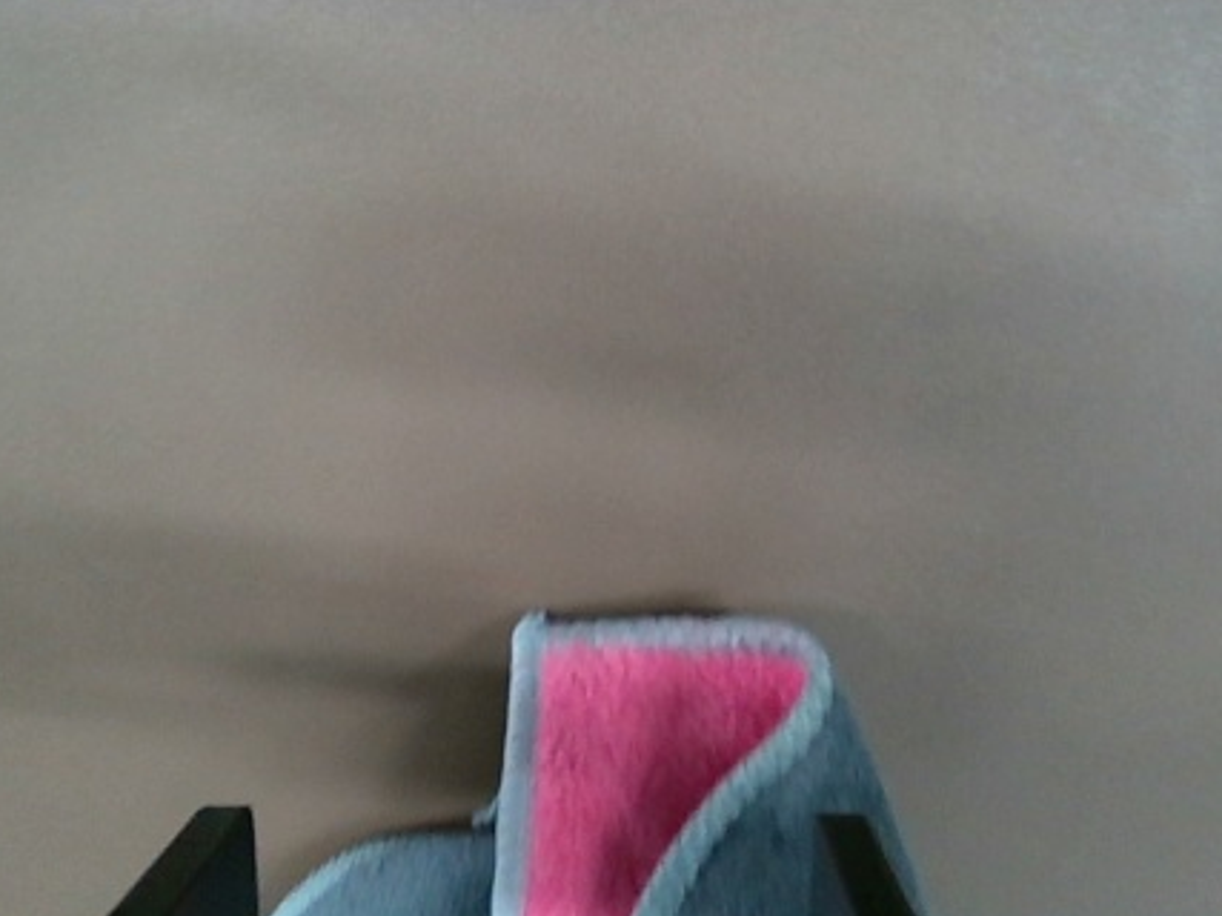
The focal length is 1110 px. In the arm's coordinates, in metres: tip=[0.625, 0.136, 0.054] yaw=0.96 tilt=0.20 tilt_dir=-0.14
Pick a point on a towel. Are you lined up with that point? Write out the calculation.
Towel: pixel (639, 903)
Where the gripper would land: (535, 724)
Gap right in the picture ≈ 0.016 m
Gap up in the picture ≈ -0.021 m
Picture right, in the arm's axes = (cos(yaw), sin(yaw)) = (cos(0.96), sin(0.96)) = (0.574, 0.819)
Picture up, in the arm's axes = (-sin(yaw), cos(yaw)) = (-0.819, 0.574)
Move = gap right * picture right + gap up * picture up = 0.016 * (0.574, 0.819) + (-0.021) * (-0.819, 0.574) = (0.026, 0.001) m
New position = tip + move = (0.625, 0.136) + (0.026, 0.001) = (0.651, 0.137) m
Length of the move = sqrt(0.026^2 + 0.001^2) = 0.026 m
Lined up (within 0.02 m)? 0.026 >= 0.02, so no
